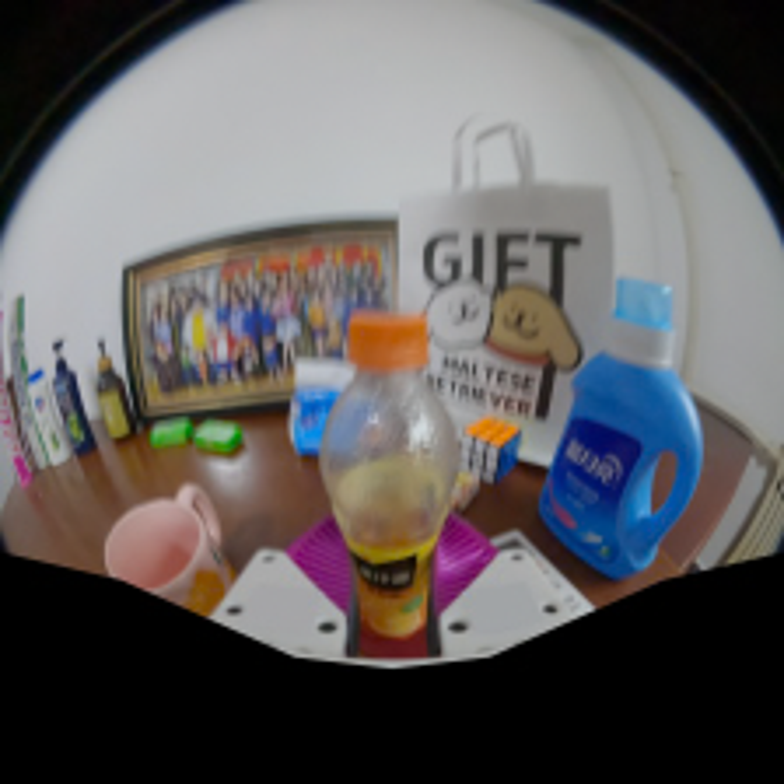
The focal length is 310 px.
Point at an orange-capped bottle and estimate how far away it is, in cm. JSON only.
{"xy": [390, 449], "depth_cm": 9.5}
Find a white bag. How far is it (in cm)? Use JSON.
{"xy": [512, 285], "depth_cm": 32.2}
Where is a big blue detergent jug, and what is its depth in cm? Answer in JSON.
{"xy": [631, 407], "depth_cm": 16.5}
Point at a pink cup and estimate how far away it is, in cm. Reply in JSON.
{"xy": [166, 547], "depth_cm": 16.8}
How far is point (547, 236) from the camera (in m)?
0.270
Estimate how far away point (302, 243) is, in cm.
50.5
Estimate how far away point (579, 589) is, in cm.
18.3
